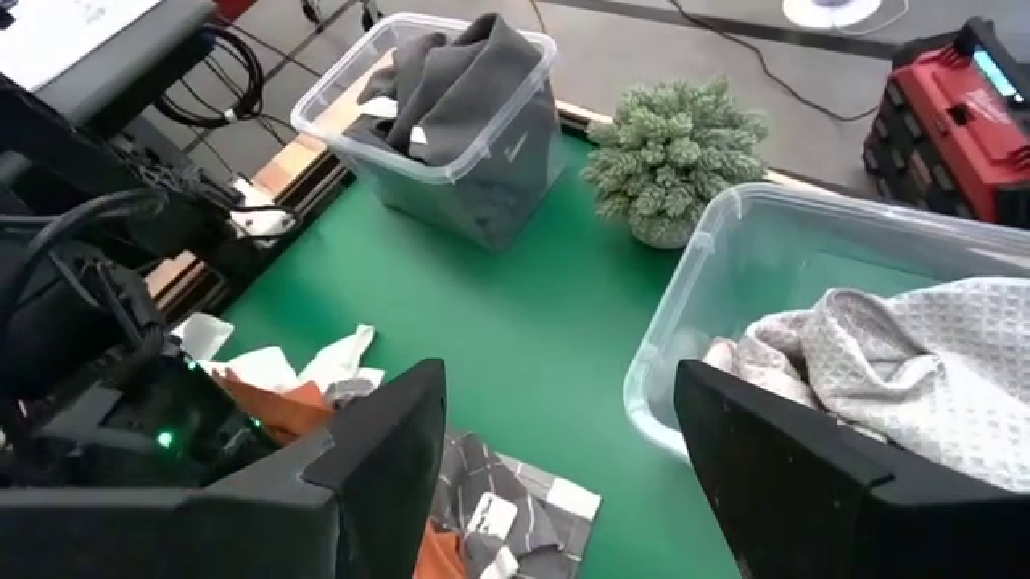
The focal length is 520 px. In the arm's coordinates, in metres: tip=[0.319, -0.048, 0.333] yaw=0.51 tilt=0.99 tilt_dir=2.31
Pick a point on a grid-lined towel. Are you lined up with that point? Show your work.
Grid-lined towel: pixel (538, 552)
Spot straight below the gripper: (687, 562)
Error right in the image ≈ -0.108 m
Error up in the image ≈ 0.010 m
Image right, in the arm's axes = (cos(yaw), sin(yaw)) = (cos(0.51), sin(0.51)) = (0.873, 0.488)
Image up, in the arm's axes = (-sin(yaw), cos(yaw)) = (-0.488, 0.873)
Move = error right · image right + error up · image up = -0.108 · (0.873, 0.488) + 0.010 · (-0.488, 0.873) = (-0.099, -0.044) m
Goal = tip + move = (0.319, -0.048) + (-0.099, -0.044) = (0.220, -0.092) m
Distance to move = √((-0.099)² + (-0.044)²) = 0.108 m
Lined up (within 0.02 m)? 0.108 ≥ 0.02, so no
